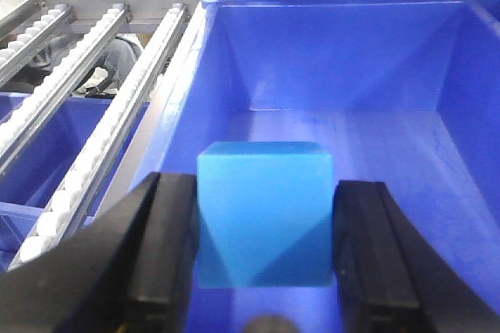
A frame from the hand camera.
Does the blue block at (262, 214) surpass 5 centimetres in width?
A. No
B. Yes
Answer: A. No
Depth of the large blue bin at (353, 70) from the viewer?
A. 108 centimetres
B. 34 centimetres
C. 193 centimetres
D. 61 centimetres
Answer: D. 61 centimetres
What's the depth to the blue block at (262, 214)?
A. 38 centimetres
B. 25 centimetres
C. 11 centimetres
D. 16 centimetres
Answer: C. 11 centimetres
